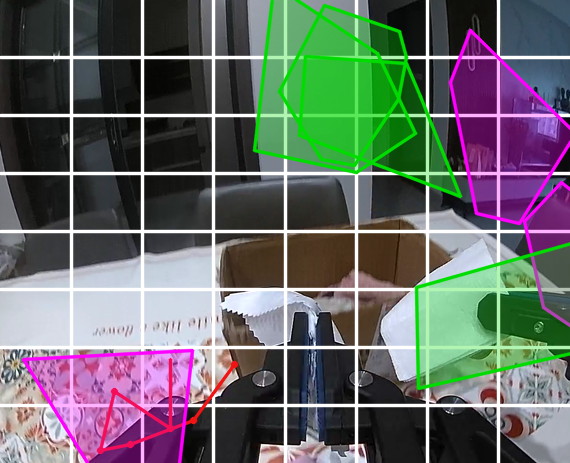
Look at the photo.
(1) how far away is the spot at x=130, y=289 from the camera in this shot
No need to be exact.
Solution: about 2 feet
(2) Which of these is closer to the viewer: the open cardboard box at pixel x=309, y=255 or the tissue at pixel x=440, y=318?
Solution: the tissue
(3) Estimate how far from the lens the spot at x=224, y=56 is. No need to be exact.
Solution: about 4 feet
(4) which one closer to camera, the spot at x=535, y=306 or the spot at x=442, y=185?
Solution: the spot at x=535, y=306
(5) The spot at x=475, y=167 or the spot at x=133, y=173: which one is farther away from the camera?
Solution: the spot at x=133, y=173
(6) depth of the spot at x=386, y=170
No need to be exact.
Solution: about 12 feet
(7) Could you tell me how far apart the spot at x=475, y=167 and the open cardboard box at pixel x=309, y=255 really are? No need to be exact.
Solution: about 8 feet
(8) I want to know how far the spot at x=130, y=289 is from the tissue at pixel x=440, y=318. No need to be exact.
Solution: about 2 feet
